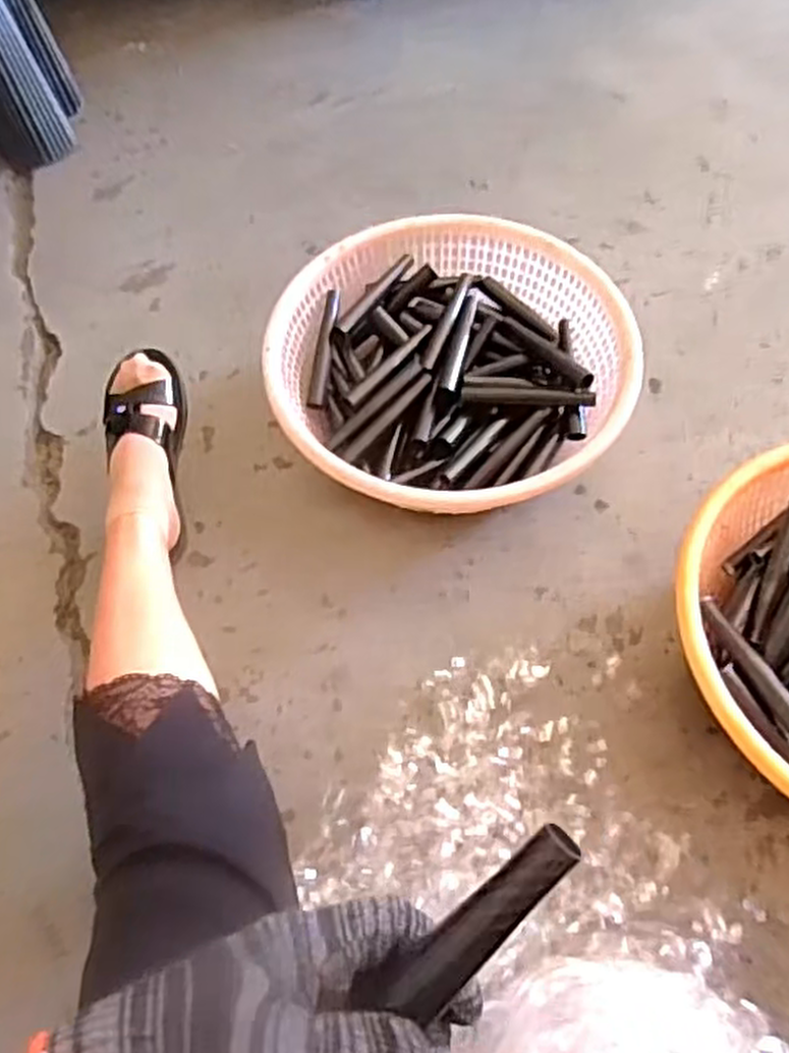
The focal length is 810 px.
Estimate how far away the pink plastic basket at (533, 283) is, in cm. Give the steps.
Endpoints: (261, 363), (644, 363)
Actual span ≈ 44.9 cm
Span in pixels = 644 − 261 = 383 px
Distance = focal length × actual span ÷ span in pixels = 810 × 44.9 ÷ 383 = 95.0 cm
